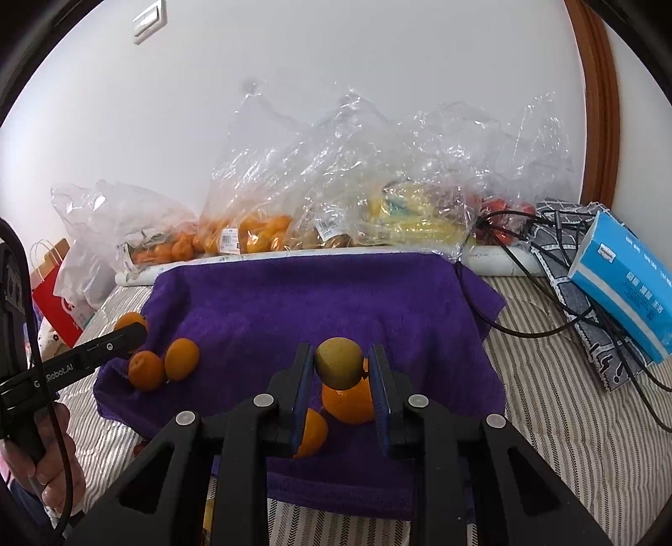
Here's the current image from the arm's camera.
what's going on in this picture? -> a black gripper is holding a small round fruit above a purple cloth with some orange fruits on it, with clear plastic bags of produce along the back.
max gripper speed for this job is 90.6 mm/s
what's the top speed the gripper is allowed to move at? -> the gripper can move at up to 90.6 mm/s.
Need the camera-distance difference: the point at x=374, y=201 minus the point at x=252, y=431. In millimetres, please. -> 216 mm
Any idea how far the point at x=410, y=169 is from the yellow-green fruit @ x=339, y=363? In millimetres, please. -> 248 mm
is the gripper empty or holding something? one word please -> holding
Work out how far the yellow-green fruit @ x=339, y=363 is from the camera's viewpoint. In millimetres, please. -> 112 mm
